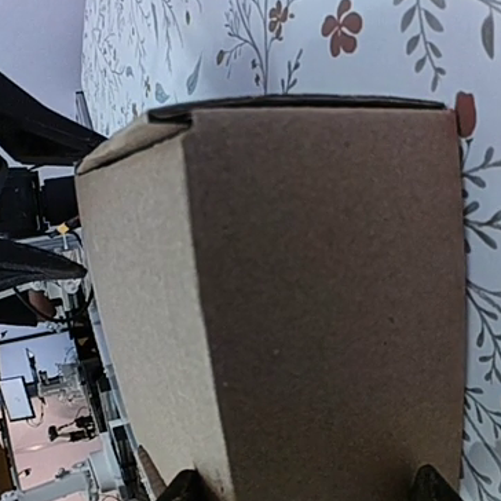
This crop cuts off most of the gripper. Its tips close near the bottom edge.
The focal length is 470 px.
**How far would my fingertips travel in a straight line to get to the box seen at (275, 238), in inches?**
Around 2.4 in to the box seen at (275, 238).

